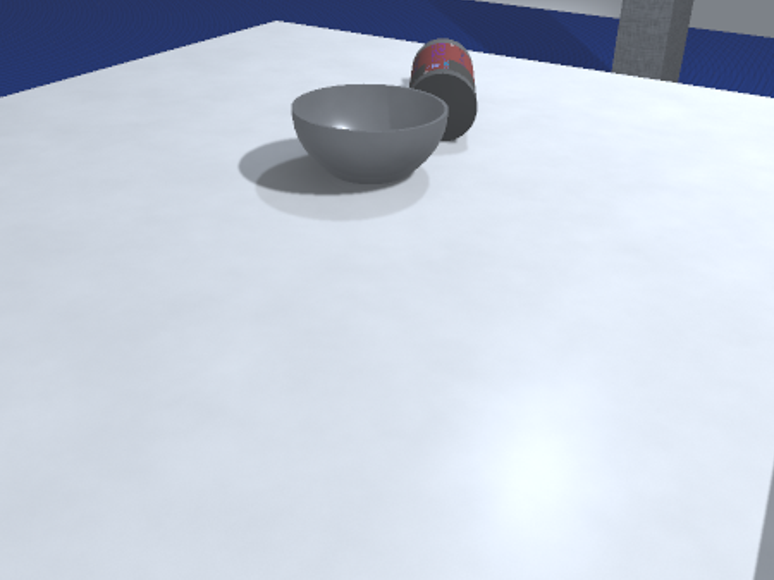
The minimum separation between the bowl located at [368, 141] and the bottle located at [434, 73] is 14 millimeters.
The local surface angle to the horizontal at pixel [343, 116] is 65°.
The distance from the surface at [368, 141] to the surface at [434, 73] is 141 millimeters.
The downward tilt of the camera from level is 31°.
